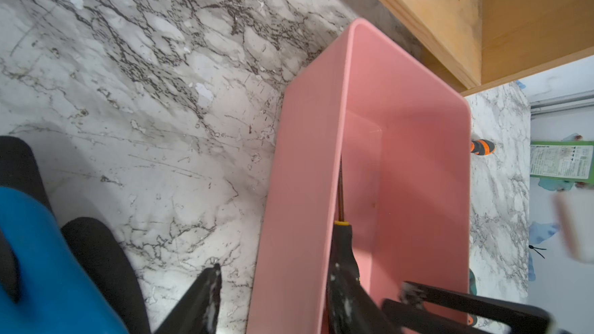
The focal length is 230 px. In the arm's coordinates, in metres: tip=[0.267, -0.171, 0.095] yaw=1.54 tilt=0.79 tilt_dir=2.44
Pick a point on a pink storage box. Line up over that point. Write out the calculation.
Pink storage box: at (370, 108)
Spot straight below the gripper: (213, 236)
Error right in the picture ≈ 0.135 m
Error up in the picture ≈ 0.102 m
Picture right, in the arm's axes = (cos(yaw), sin(yaw)) = (cos(1.54), sin(1.54)) = (0.031, 1.000)
Picture up, in the arm's axes = (-sin(yaw), cos(yaw)) = (-1.000, 0.031)
Move = error right * picture right + error up * picture up = 0.135 * (0.031, 1.000) + 0.102 * (-1.000, 0.031) = (-0.098, 0.138) m
Goal = tip + move = (0.267, -0.171) + (-0.098, 0.138) = (0.169, -0.033) m
Distance to move = sqrt((-0.098)^2 + 0.138^2) = 0.169 m
Lined up before the move (within 0.02 m)? 0.169 >= 0.02, so no
